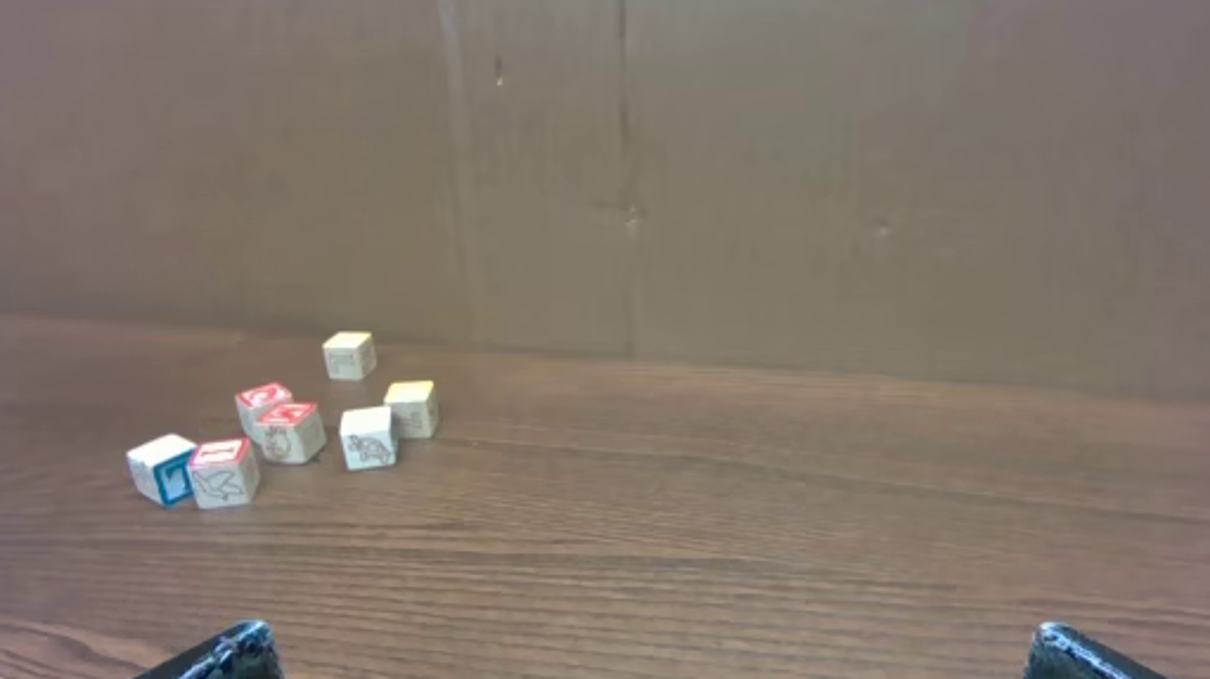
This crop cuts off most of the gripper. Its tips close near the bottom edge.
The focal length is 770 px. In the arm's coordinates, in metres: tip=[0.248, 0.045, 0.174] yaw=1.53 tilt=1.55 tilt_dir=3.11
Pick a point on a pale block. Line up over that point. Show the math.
Pale block: pixel (223, 467)
Going straight down, the gripper lands: below the image
Offset right in the image ≈ -0.258 m
Offset up in the image ≈ 0.314 m
Image right, in the arm's axes = (cos(yaw), sin(yaw)) = (cos(1.53), sin(1.53)) = (0.041, 0.999)
Image up, in the arm's axes = (-sin(yaw), cos(yaw)) = (-0.999, 0.041)
Move = offset right * image right + offset up * image up = -0.258 * (0.041, 0.999) + 0.314 * (-0.999, 0.041) = (-0.324, -0.245) m
Goal = tip + move = (0.248, 0.045) + (-0.324, -0.245) = (-0.076, -0.200) m
Distance to move = sqrt((-0.324)^2 + (-0.245)^2) = 0.406 m
Lined up to begin with (within 0.02 m)? 0.406 >= 0.02, so no
